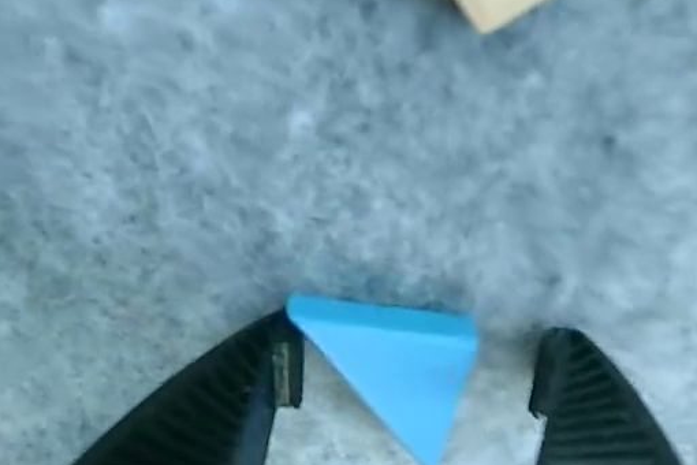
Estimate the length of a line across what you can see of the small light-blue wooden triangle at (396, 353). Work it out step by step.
Real size ≈ 2.2 cm
Opposite edges: (355, 391), (443, 312)
Apparent size = sqrt((443 - 355)^2 + (391 - 312)^2) = 118 px
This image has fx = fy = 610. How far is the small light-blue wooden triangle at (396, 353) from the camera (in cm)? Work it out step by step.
Depth = focal length * real size / apparent size = 610 * 2.2 / 118 = 11.4 cm
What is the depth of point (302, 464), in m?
0.136
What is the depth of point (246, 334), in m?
0.109
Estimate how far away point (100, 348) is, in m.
0.123
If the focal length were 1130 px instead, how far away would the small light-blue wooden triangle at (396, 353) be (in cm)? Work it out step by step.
Depth = focal length * real size / apparent size = 1130 * 2.2 / 118 = 21.1 cm
